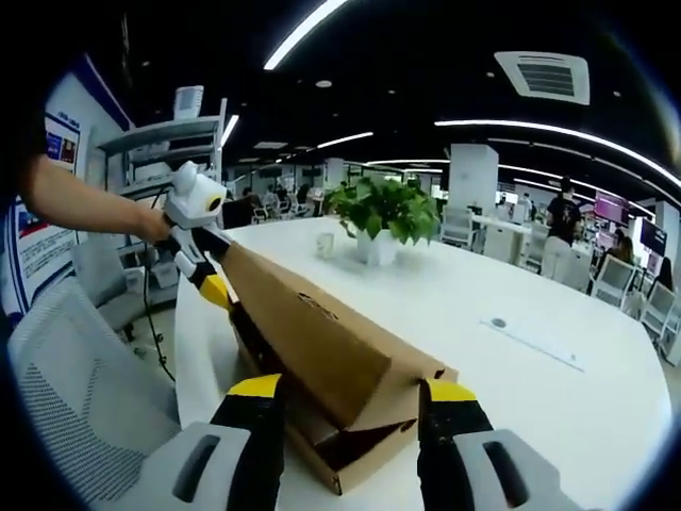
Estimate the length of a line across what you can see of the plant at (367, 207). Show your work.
Real size ≈ 34.6 cm
Edge pixels: (330, 203), (436, 216)
Size in pixels = sqrt((436 - 330)^2 + (216 - 203)^2) = 107 px
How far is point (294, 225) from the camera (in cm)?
152.9
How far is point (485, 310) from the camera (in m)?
0.482
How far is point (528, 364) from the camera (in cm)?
29.2
